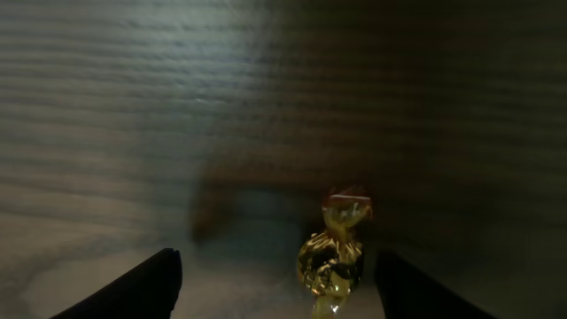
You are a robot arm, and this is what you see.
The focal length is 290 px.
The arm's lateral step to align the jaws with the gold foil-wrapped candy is 1.7 centimetres right.
